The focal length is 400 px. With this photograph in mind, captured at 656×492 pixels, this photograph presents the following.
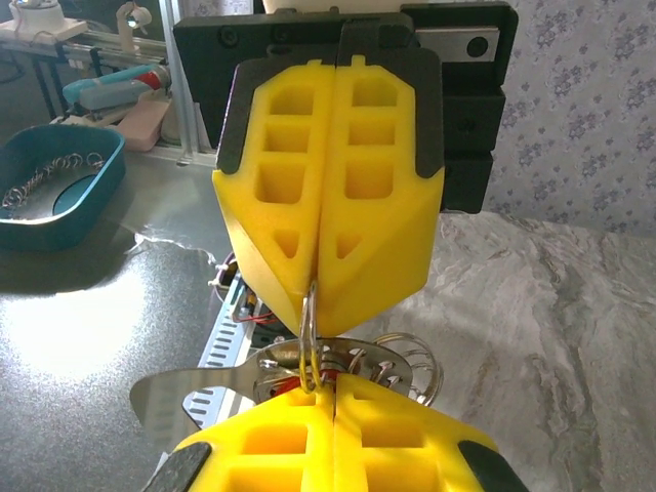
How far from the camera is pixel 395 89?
9.4 cm

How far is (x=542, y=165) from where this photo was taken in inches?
28.04

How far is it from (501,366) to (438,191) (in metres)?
0.476

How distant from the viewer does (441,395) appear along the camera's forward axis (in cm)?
45.3

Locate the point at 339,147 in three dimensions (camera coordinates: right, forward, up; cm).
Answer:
(0.2, 8.8, 2.2)

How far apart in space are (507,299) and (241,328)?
14.65 inches

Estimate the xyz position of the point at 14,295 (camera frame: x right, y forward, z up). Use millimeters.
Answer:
(-387, 487, -60)

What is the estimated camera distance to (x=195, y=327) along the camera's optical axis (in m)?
0.483

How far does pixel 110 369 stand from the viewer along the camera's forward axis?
0.433 meters

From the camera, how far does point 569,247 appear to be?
67.5 cm

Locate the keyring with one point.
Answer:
[309, 319]

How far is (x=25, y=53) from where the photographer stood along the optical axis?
1.054 m

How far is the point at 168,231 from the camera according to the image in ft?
1.947

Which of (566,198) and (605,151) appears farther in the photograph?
(566,198)

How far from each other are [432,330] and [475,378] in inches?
3.03

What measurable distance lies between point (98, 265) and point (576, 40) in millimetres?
745

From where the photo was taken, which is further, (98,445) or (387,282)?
(98,445)

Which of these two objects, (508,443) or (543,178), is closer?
(508,443)
